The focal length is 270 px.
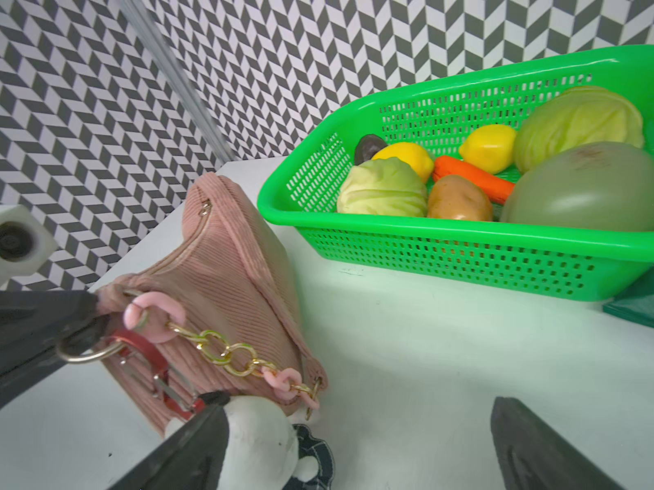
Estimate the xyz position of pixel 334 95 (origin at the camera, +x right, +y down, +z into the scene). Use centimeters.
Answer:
(1.7, -25.9, 51.6)

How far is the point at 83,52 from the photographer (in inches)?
20.18

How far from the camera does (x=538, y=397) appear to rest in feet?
0.588

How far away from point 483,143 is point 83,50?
686 millimetres

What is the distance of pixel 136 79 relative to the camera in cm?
58.0

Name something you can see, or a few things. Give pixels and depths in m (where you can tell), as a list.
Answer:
- gold ring [82, 358]
- decoration [263, 441]: 0.126 m

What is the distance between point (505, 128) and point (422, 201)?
0.479 feet

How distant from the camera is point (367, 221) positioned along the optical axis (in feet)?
0.713

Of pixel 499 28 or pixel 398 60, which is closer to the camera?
pixel 499 28

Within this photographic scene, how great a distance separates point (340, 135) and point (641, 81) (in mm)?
309

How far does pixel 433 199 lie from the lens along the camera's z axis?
0.836 ft

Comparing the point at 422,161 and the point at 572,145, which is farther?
the point at 422,161

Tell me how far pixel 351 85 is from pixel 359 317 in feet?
1.303

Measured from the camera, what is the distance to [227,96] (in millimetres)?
623

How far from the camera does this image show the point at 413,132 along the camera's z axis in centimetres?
38.9

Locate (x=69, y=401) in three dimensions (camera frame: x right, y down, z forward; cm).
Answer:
(-30.8, 17.4, 32.9)

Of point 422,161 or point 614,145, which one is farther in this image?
point 422,161

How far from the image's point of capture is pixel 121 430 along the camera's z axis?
0.912 feet
